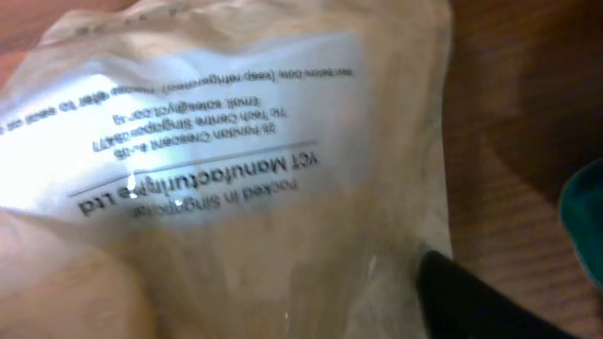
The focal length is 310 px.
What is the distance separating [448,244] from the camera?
0.095 meters

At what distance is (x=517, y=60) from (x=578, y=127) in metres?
0.027

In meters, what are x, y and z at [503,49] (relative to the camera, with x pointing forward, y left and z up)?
(0.093, -0.063, 0.036)

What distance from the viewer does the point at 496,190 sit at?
94mm

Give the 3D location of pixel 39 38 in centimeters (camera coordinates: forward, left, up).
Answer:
(10.6, 9.1, 4.6)

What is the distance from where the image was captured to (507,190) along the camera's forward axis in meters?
0.094

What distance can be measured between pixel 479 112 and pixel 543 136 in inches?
0.80

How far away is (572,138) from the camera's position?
0.091 metres

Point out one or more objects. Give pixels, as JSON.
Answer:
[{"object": "pouch", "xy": [236, 179]}]

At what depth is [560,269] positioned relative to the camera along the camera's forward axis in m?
0.093

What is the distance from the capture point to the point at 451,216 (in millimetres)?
96

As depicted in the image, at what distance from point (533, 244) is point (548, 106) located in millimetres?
42

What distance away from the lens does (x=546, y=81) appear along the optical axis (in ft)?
0.301

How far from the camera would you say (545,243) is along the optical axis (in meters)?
0.093
